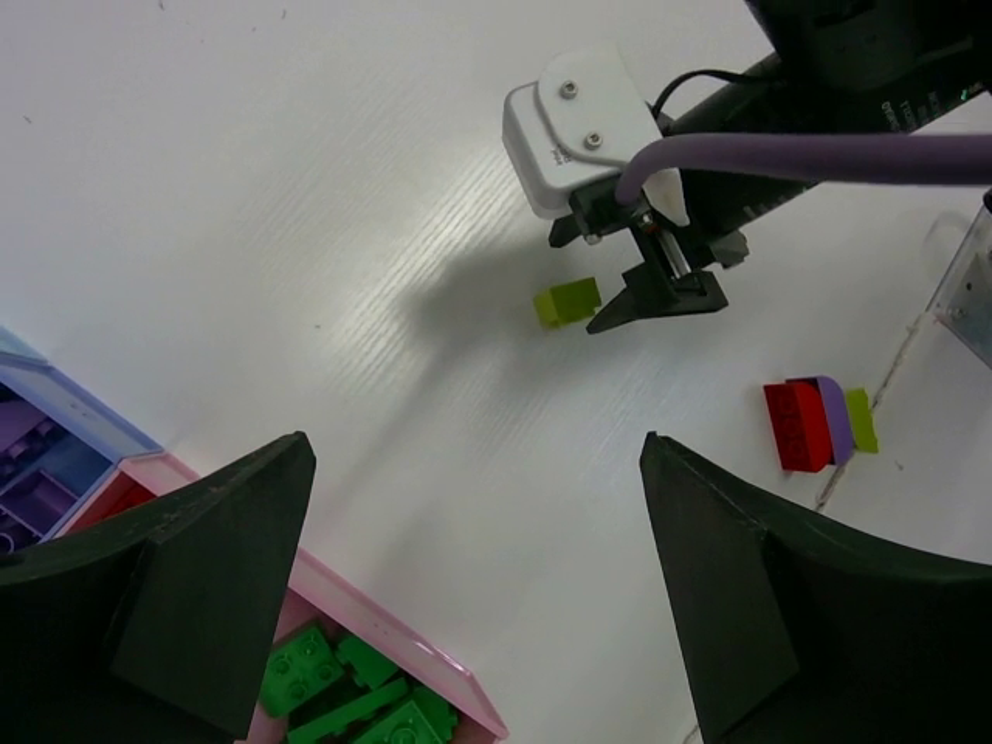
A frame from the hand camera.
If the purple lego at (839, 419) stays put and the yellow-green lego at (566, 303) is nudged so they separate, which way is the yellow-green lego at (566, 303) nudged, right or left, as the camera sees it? Left
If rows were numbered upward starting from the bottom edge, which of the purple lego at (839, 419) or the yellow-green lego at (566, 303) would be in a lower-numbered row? The purple lego
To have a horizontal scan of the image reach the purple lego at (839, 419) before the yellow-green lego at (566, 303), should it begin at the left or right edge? Right
